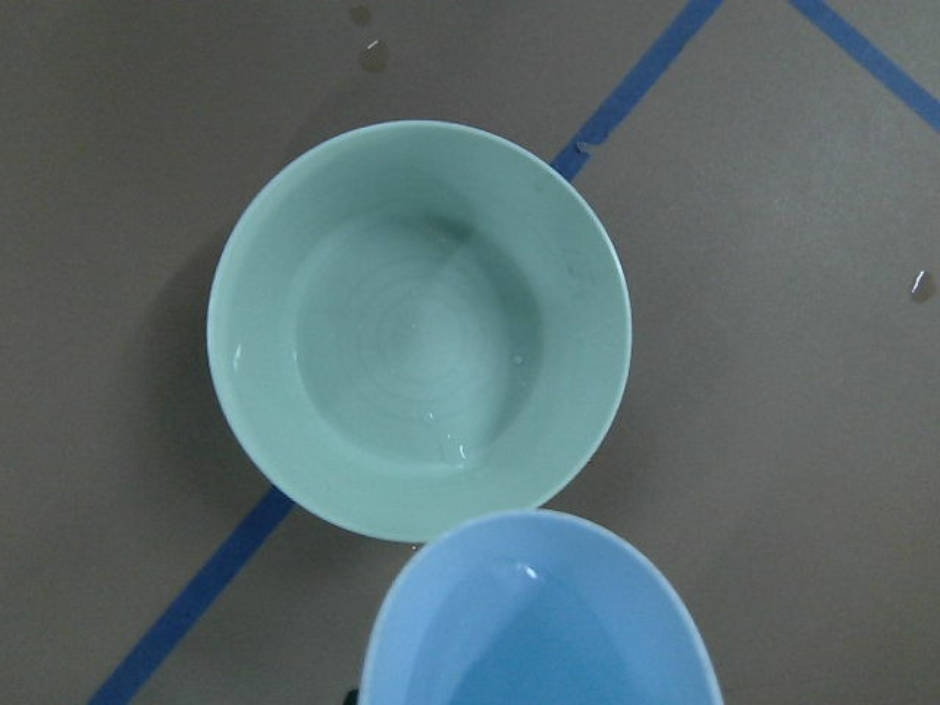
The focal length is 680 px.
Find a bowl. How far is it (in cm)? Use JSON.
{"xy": [419, 323], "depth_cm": 23.3}
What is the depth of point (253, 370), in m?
0.204
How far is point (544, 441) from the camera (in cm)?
21.4
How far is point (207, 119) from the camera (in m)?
0.234
